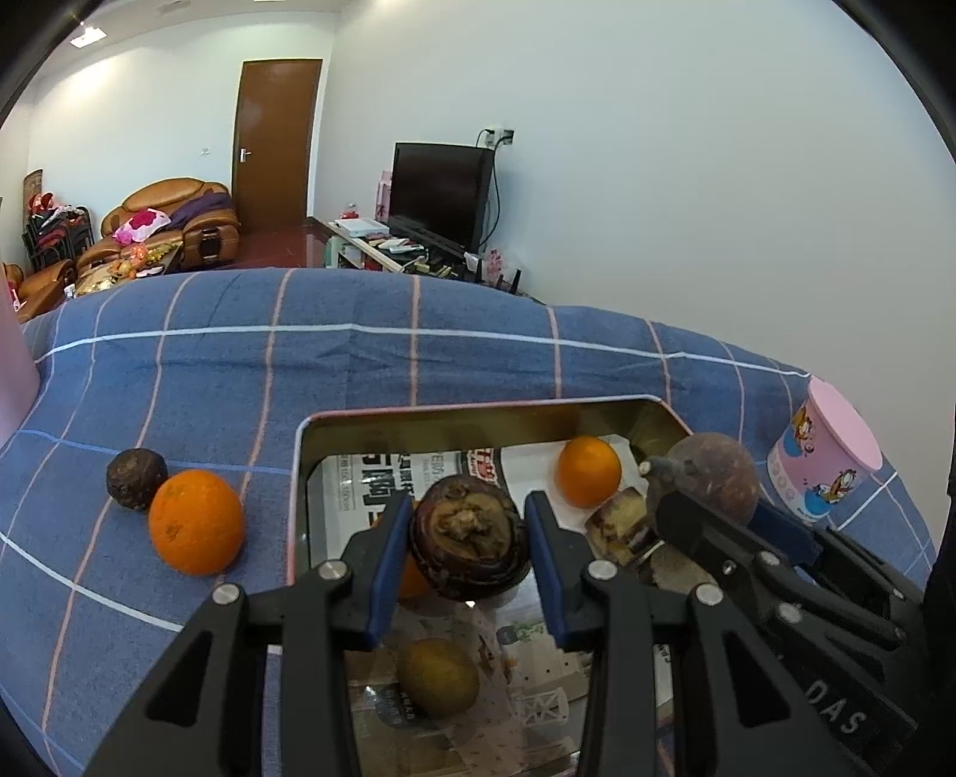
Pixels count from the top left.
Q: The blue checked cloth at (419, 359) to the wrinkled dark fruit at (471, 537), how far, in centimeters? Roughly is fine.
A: 13 cm
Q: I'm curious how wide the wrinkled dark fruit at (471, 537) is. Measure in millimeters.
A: 35 mm
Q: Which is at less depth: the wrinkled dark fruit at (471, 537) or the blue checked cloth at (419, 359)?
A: the wrinkled dark fruit
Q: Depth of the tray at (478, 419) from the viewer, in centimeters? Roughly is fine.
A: 18 cm
